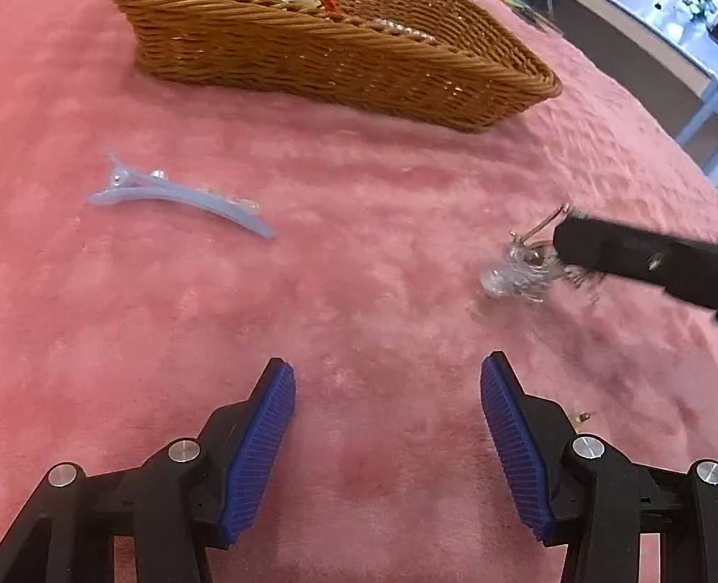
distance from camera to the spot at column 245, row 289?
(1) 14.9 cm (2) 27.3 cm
(1) 14.9 cm
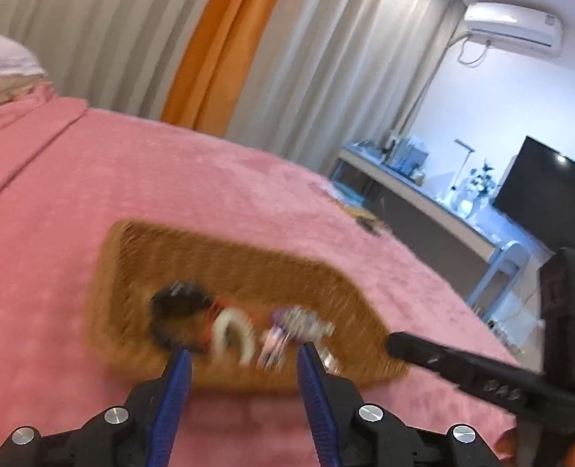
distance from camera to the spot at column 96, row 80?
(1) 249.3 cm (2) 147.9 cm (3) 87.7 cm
(2) 147.9 cm
